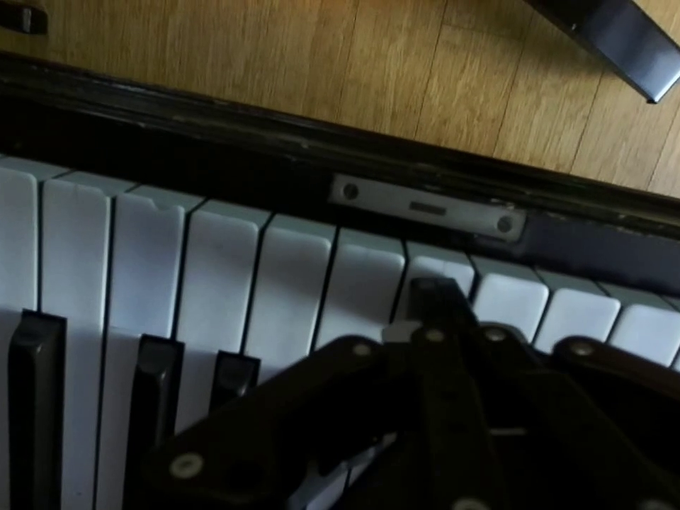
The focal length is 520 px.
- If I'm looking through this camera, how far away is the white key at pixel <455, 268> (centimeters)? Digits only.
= 16.8
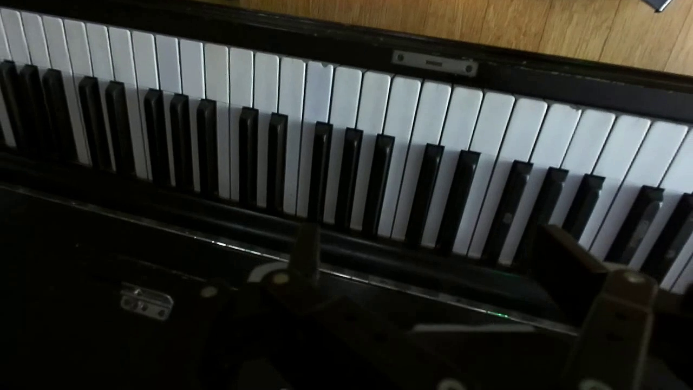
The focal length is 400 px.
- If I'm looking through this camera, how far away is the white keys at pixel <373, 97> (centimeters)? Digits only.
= 32.1
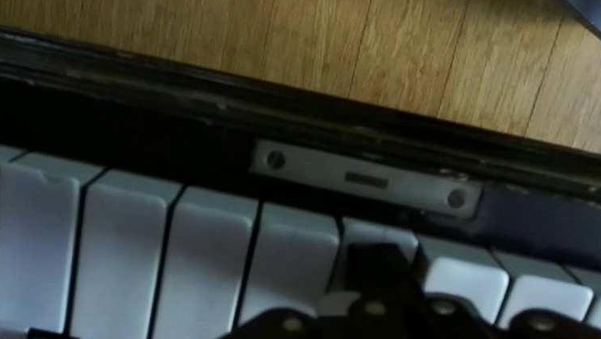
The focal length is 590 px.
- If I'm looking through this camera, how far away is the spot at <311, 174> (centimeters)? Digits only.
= 17.5
